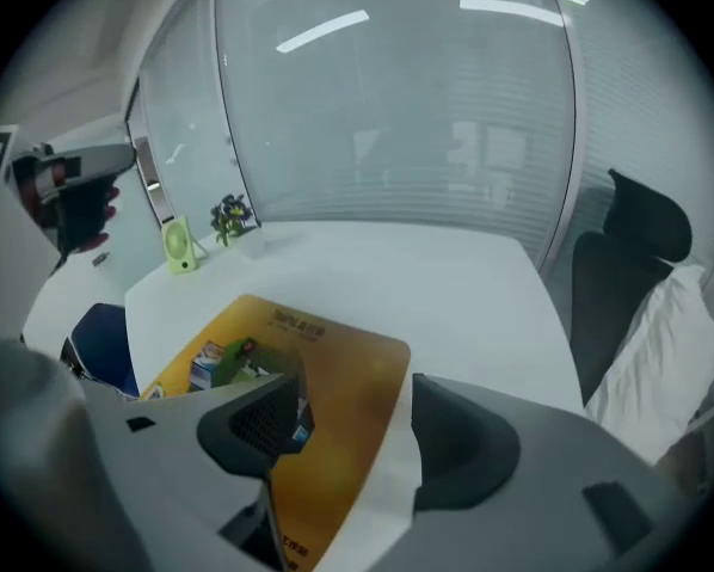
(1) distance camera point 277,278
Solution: 32.7 centimetres
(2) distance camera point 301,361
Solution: 19.1 centimetres
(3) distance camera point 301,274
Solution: 33.1 centimetres
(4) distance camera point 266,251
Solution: 43.5 centimetres
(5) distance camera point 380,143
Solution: 38.7 centimetres
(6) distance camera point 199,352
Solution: 19.9 centimetres
